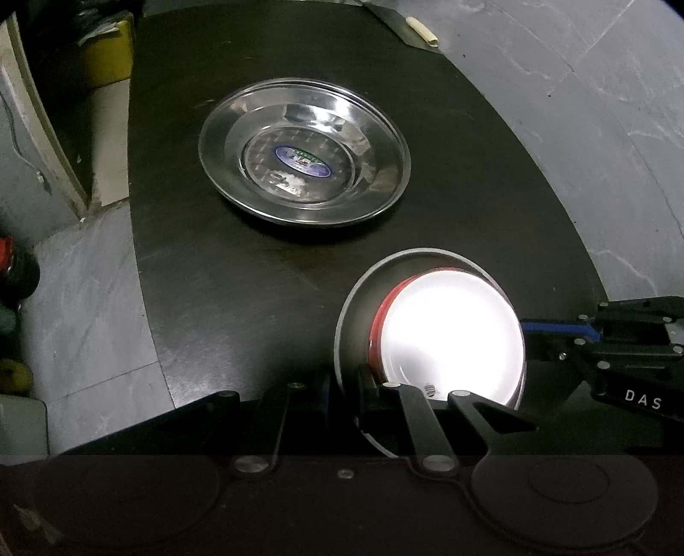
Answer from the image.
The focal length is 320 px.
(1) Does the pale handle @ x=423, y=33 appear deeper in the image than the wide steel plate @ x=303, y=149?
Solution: Yes
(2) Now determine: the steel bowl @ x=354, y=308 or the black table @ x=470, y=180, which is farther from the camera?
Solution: black table
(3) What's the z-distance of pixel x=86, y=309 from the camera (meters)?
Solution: 0.784
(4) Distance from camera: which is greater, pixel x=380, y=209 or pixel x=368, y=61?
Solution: pixel x=368, y=61
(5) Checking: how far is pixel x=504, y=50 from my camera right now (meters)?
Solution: 0.332
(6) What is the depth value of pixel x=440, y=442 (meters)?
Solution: 0.070
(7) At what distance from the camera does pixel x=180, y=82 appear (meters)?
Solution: 0.249
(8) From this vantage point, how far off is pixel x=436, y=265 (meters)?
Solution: 0.176
